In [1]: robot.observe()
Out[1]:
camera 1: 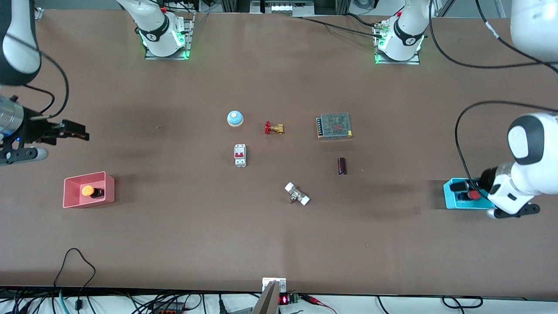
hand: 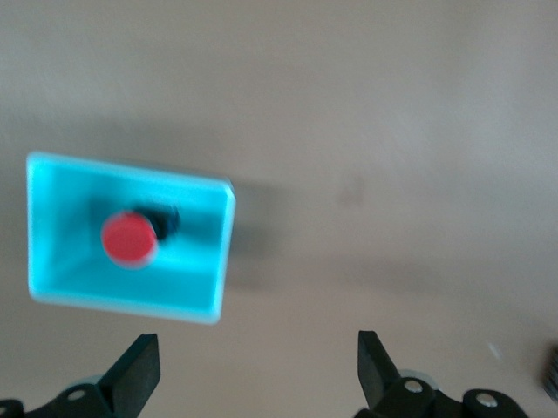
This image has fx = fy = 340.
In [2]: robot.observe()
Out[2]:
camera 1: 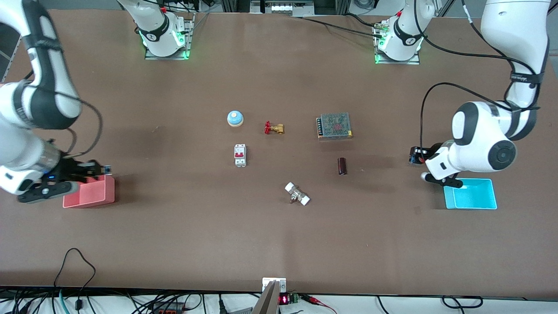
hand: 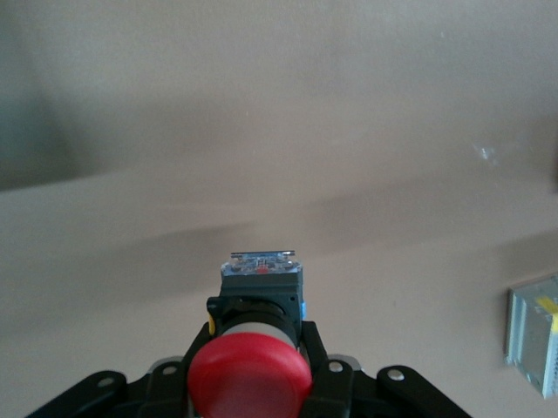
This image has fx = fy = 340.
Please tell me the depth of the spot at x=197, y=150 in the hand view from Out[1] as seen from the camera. As far as I can tell, the spot at x=197, y=150 in the hand view from Out[1] is 30.6 cm from the camera.
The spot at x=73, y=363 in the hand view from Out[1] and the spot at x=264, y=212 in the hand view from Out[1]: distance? The distance separating the spot at x=73, y=363 in the hand view from Out[1] and the spot at x=264, y=212 in the hand view from Out[1] is roughly 25.9 cm.
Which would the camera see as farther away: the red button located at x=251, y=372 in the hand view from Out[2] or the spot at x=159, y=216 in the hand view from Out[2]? Of the two, the red button located at x=251, y=372 in the hand view from Out[2] and the spot at x=159, y=216 in the hand view from Out[2], the farther is the spot at x=159, y=216 in the hand view from Out[2].
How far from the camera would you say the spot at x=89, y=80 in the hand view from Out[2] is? Seen from the camera, the spot at x=89, y=80 in the hand view from Out[2] lies at a depth of 18.6 cm.
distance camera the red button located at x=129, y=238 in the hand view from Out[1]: The red button located at x=129, y=238 in the hand view from Out[1] sits 23.8 cm from the camera.
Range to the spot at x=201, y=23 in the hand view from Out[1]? The spot at x=201, y=23 in the hand view from Out[1] is at a depth of 28.2 cm.
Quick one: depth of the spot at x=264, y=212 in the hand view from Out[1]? The spot at x=264, y=212 in the hand view from Out[1] has a depth from the camera of 32.1 cm.
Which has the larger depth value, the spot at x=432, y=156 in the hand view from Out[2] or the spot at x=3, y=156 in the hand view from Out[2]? Between the spot at x=3, y=156 in the hand view from Out[2] and the spot at x=432, y=156 in the hand view from Out[2], the one that lies farther from the camera is the spot at x=432, y=156 in the hand view from Out[2].
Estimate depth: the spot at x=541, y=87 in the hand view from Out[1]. Relative to the camera, the spot at x=541, y=87 in the hand view from Out[1] sits at a depth of 30.4 cm.
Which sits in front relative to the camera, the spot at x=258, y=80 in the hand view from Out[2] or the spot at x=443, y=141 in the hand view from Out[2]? Comparing the spot at x=258, y=80 in the hand view from Out[2] and the spot at x=443, y=141 in the hand view from Out[2], the smaller distance from the camera belongs to the spot at x=258, y=80 in the hand view from Out[2].
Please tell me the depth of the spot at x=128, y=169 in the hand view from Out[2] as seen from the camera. The spot at x=128, y=169 in the hand view from Out[2] lies at roughly 20.8 cm from the camera.
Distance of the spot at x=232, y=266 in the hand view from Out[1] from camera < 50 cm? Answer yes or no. Yes
